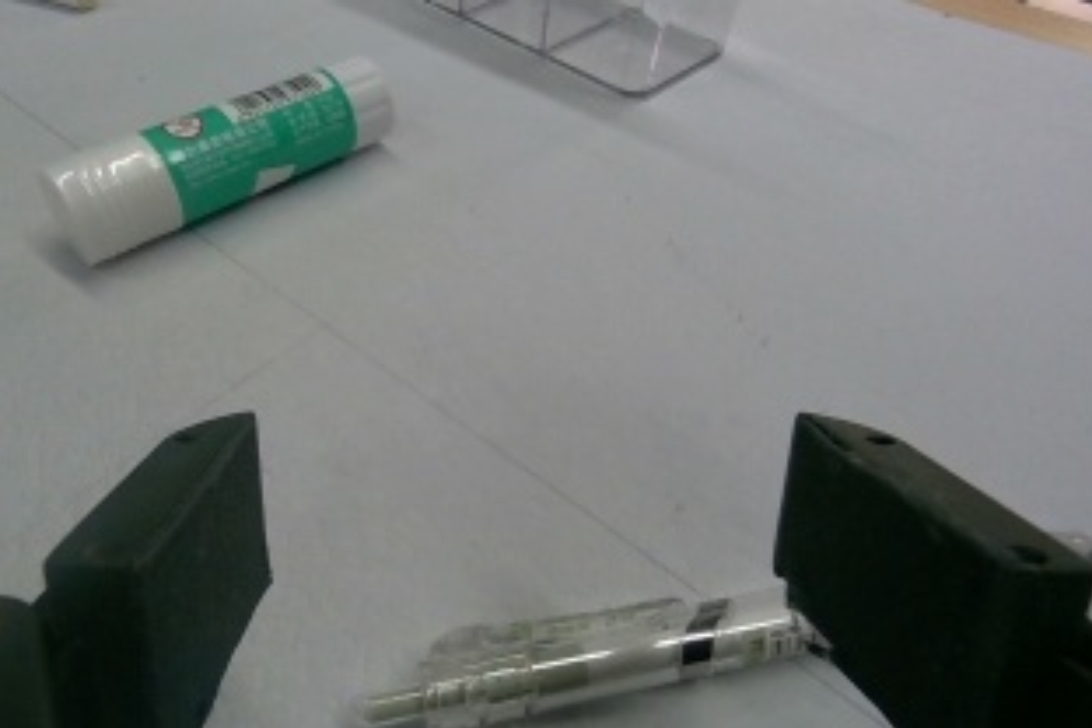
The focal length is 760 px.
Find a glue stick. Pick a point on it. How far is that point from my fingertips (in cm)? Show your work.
Where the fingertips would meet: pixel (512, 476), depth ~ 11.2 cm
Glue stick: pixel (148, 183), depth ~ 18.8 cm
Ahead = object depth - fingertip depth = 18.8 - 11.2 = 7.6 cm
Right of the fingertips ~ -8.4 cm
Down from the fingertips ~ -6.7 cm
Distance = sqrt(ahead**2 + right**2 + down**2) = sqrt(7.6**2 + (-8.4)**2 + (-6.7)**2) = 13.2 cm
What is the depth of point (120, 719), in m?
0.068
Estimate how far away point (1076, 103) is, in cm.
26.6
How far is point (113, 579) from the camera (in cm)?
6.5
